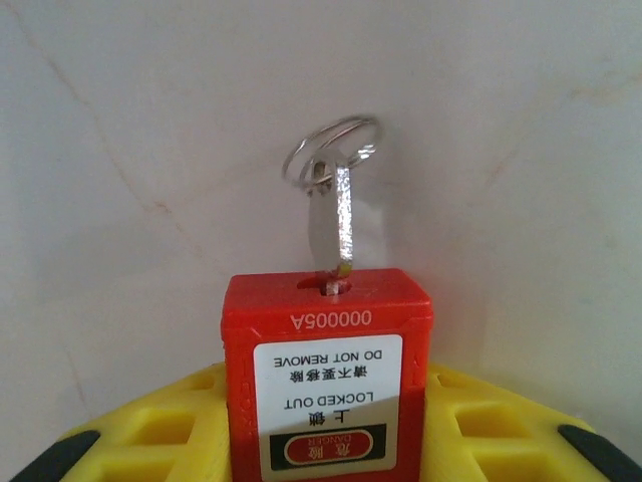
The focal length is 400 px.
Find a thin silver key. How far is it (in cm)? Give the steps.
Location: (331, 201)
Endpoints: (331, 148), (331, 294)
Size in the image = 294 - 148 = 146 px
Physical size: about 2.9 cm
Depth = focal length * physical size / size in the image = 400 * 2.9 / 146 = 7.9 cm
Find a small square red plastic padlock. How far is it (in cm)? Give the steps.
Location: (326, 371)
Endpoints: (227, 375), (425, 375)
Size in the image = 425 - 227 = 198 px
Physical size: about 3.6 cm
Depth = focal length * physical size / size in the image = 400 * 3.6 / 198 = 7.3 cm
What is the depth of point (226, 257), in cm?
11.6
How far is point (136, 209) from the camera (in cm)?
13.1
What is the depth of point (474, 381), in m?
0.081
